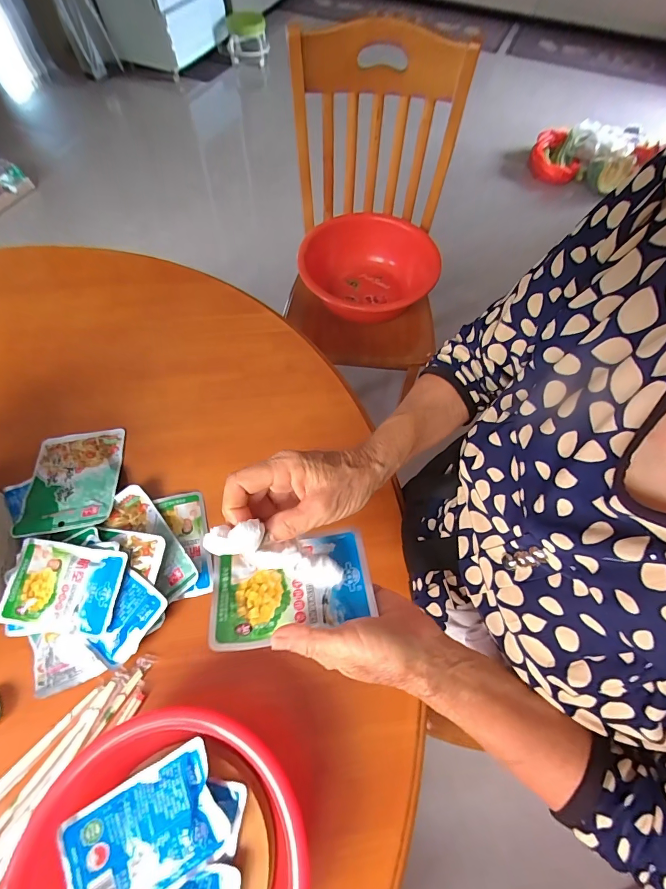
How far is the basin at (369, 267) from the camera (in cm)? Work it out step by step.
Opposite edges: (297, 267), (441, 267)
Real size ≈ 38.5 cm
Size in the image = 441 - 297 = 144 px
Focal length ≈ 380 px
Distance from the camera = focal length * real size / size in the image = 380 * 38.5 / 144 = 101.6 cm
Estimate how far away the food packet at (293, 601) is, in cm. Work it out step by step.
Opposite edges: (210, 613), (371, 579)
Real size ≈ 13.5 cm
Size in the image = sqrt((371 - 210)^2 + (613 - 579)^2) = 165 px
Distance from the camera = focal length * real size / size in the image = 380 * 13.5 / 165 = 31.1 cm
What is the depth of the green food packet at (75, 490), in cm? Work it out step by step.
Opposite edges: (13, 535), (124, 430)
Real size ≈ 19.8 cm
Size in the image = sqrt((124 - 13)^2 + (535 - 430)^2) = 153 px
Distance from the camera = focal length * real size / size in the image = 380 * 19.8 / 153 = 49.2 cm
